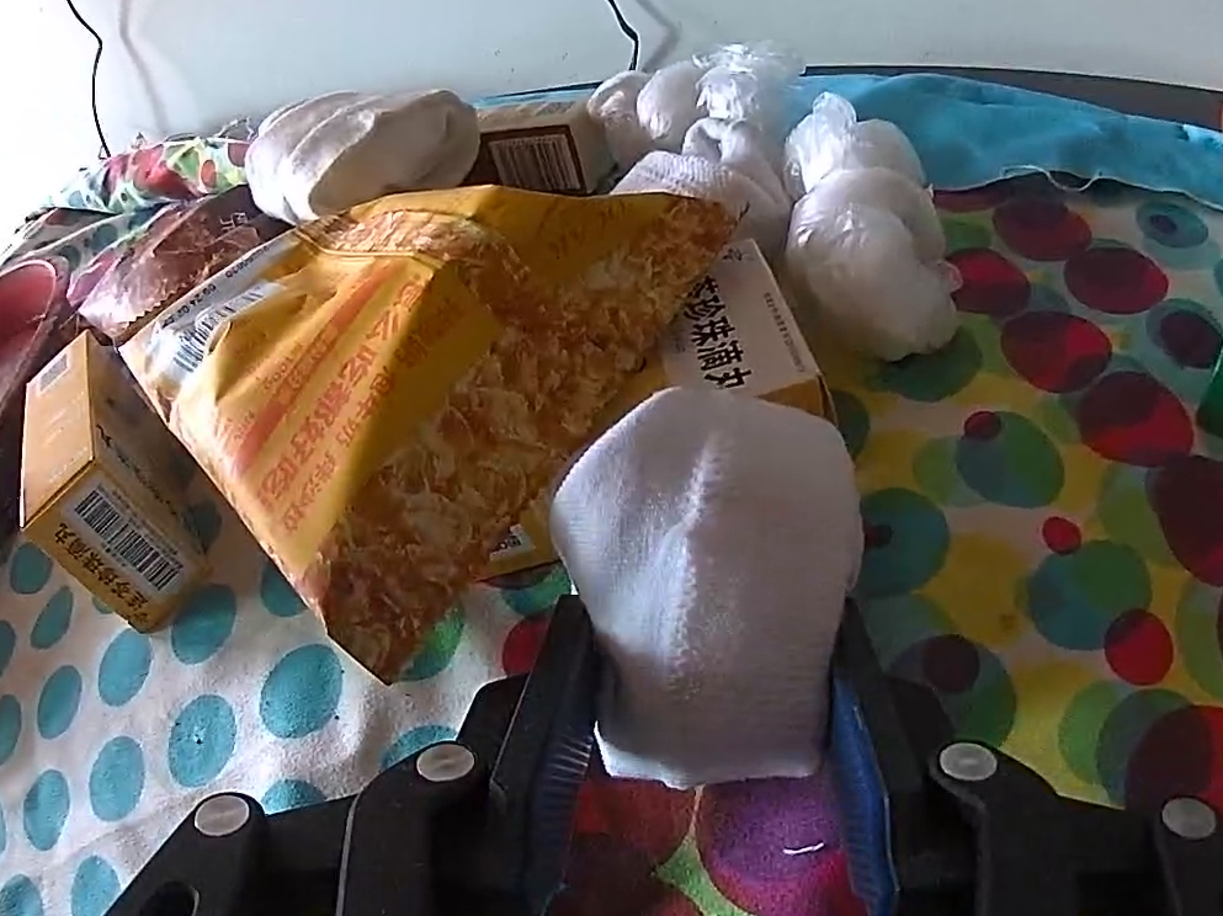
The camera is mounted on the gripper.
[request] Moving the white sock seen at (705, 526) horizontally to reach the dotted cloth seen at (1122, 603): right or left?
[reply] Right
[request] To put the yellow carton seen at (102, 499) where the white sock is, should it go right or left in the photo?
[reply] Right
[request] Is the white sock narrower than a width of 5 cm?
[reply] Yes
